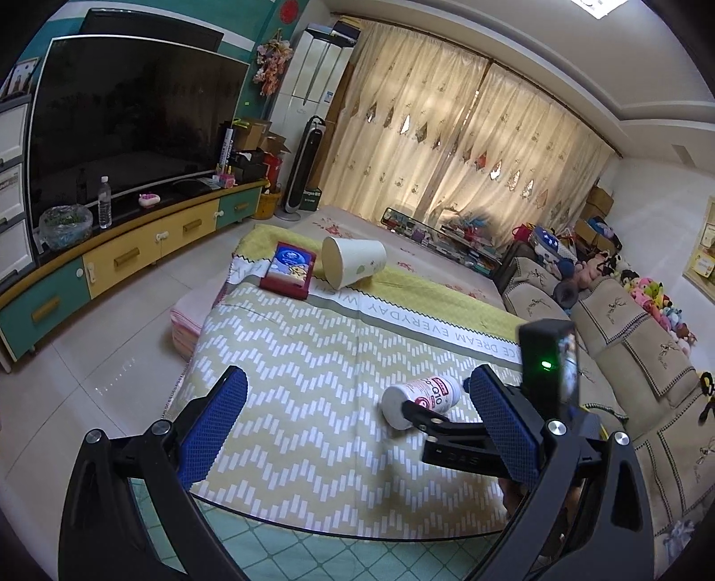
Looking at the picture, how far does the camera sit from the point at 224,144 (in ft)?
4.882

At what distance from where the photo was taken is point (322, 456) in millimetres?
195

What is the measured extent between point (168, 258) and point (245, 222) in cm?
78.3

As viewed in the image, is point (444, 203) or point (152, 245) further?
point (444, 203)

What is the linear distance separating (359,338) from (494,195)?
2867 millimetres

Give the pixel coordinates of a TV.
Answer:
(130,116)

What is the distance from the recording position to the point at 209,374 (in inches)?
8.48

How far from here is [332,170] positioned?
2737mm

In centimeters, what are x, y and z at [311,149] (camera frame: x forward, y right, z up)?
(215.1, -38.4, 127.7)

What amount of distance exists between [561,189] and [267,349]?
10.677 feet

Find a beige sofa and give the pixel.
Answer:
[626,340]

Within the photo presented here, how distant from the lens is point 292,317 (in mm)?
320

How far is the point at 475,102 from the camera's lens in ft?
6.831

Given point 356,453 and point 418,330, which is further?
point 418,330

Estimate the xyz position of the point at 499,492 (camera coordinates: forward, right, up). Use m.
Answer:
(0.200, 0.149, -0.204)

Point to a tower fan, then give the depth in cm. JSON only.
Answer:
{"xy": [306, 170], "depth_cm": 225.6}

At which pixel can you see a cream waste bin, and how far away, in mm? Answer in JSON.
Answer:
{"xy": [353, 262], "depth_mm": 367}

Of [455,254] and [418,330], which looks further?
[455,254]

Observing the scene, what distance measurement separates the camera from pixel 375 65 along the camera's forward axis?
209.3 centimetres

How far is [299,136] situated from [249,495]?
262.6 centimetres

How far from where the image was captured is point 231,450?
0.557 ft
